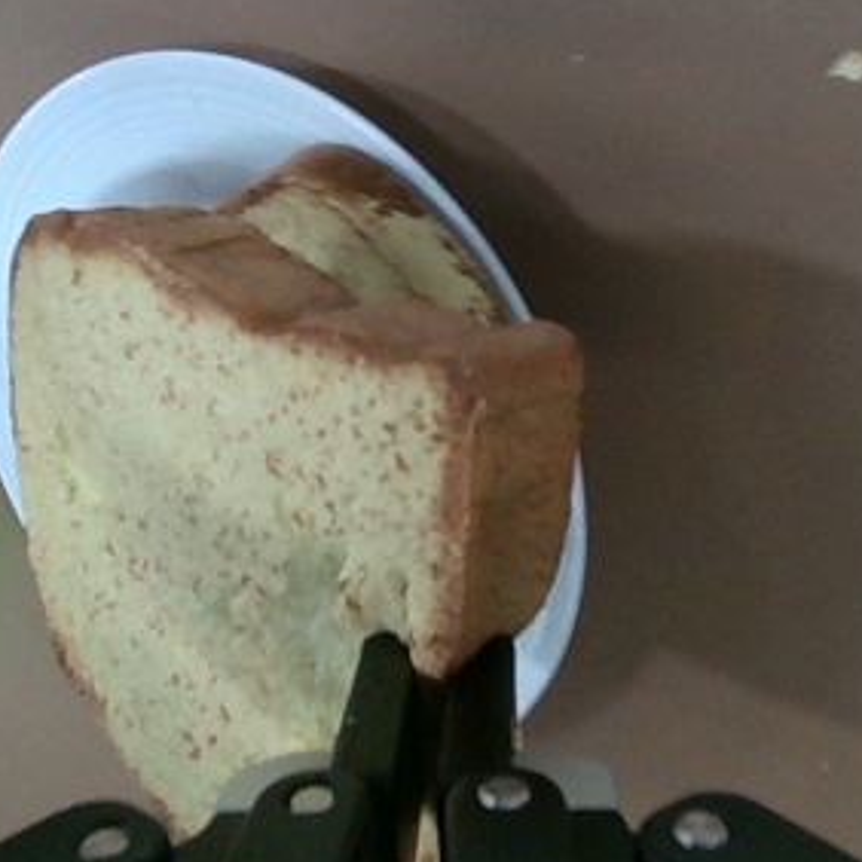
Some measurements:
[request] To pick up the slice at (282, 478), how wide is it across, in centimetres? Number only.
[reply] 11.0
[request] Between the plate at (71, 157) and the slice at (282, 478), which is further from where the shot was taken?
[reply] plate
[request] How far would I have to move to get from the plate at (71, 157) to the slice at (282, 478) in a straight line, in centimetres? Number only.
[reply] 19.5
